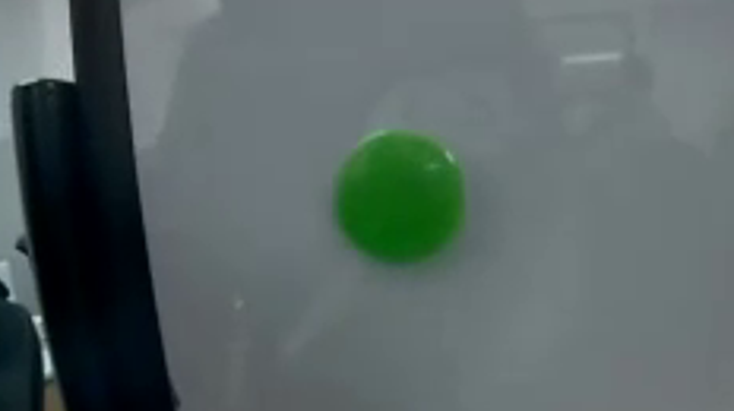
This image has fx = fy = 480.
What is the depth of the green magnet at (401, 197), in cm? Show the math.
True span ≈ 2.9 cm
Endpoints: (333, 197), (466, 197)
Apparent span = 466 − 333 = 133 px
Depth = focal length × true span ÷ apparent span = 480 × 2.9 ÷ 133 = 10.5 cm
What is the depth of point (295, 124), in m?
0.12
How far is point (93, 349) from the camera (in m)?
0.14
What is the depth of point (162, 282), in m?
0.14
